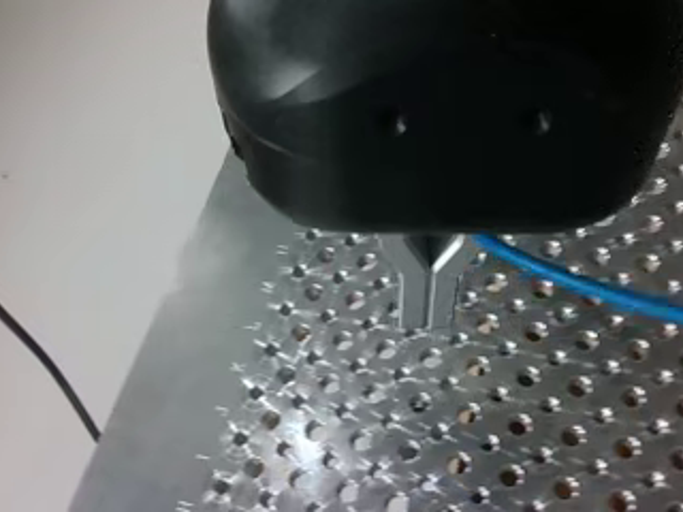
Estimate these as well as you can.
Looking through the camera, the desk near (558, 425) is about 24.6 cm away.
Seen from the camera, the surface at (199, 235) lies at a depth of 32.5 cm.
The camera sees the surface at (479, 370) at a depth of 26.8 cm.
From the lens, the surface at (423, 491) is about 24.6 cm away.
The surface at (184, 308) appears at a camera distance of 30.6 cm.
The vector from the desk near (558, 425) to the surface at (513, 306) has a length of 5.4 cm.
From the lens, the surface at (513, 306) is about 27.6 cm away.
